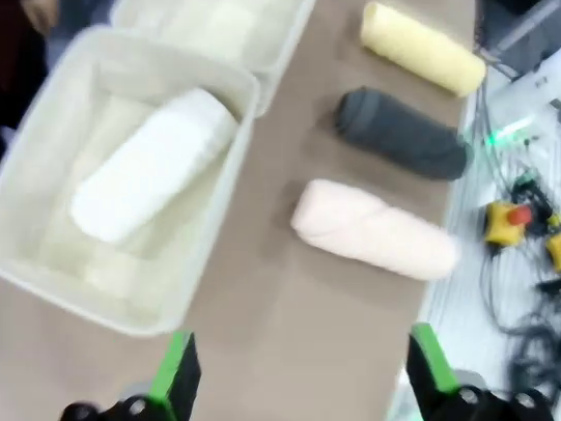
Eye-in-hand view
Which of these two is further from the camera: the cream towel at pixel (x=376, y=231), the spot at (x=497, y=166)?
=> spot at (x=497, y=166)
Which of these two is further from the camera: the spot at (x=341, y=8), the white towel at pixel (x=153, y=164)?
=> spot at (x=341, y=8)
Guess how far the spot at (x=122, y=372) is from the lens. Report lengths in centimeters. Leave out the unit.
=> 39.8
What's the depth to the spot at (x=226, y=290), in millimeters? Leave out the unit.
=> 449
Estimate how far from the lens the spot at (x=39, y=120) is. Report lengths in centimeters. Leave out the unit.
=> 33.4
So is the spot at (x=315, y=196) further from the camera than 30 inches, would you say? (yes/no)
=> No
